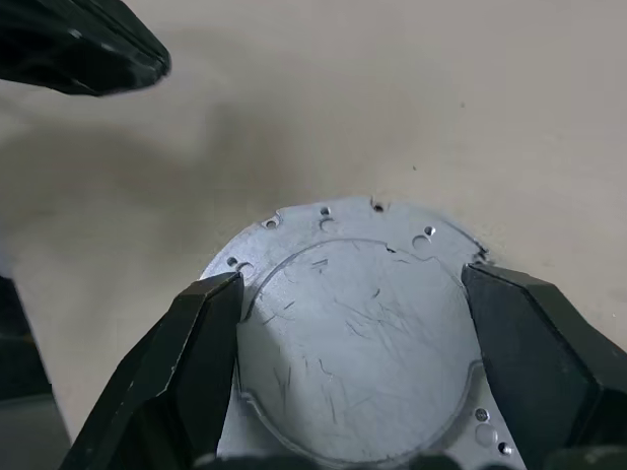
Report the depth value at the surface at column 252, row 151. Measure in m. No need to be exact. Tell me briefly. Roughly 0.16 meters.
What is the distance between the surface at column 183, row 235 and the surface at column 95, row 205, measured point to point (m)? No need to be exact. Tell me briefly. Straight line: 0.04 meters.
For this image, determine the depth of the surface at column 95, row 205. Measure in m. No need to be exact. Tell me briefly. 0.15 meters or so.
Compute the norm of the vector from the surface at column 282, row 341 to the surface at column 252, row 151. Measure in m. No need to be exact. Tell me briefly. Roughly 0.09 meters.
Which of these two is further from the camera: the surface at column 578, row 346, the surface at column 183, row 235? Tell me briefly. The surface at column 183, row 235 sits farther back.
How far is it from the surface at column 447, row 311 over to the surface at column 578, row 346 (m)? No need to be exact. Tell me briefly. It's about 0.03 meters.
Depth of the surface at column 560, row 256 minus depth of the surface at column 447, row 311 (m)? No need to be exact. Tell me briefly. It's 0.03 meters deeper.
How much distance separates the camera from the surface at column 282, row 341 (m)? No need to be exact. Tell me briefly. The surface at column 282, row 341 sits about 0.10 meters away.
